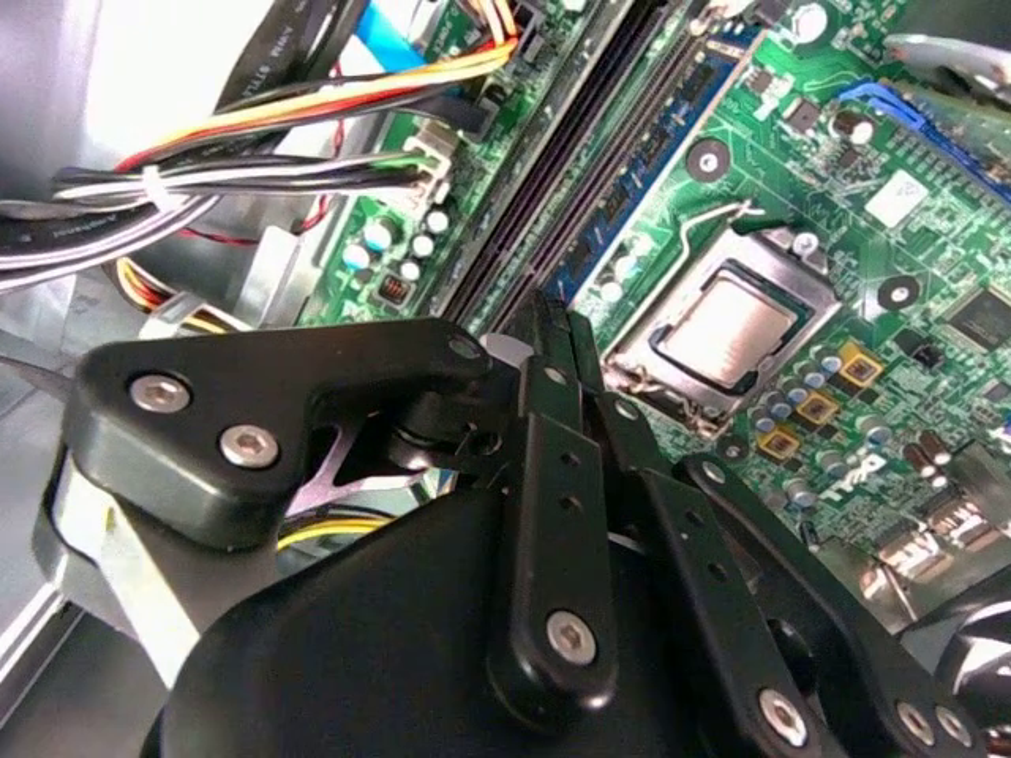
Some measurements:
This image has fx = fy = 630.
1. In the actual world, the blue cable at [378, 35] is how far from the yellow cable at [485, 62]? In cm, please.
2.3
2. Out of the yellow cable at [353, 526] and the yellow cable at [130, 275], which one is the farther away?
yellow cable at [353, 526]
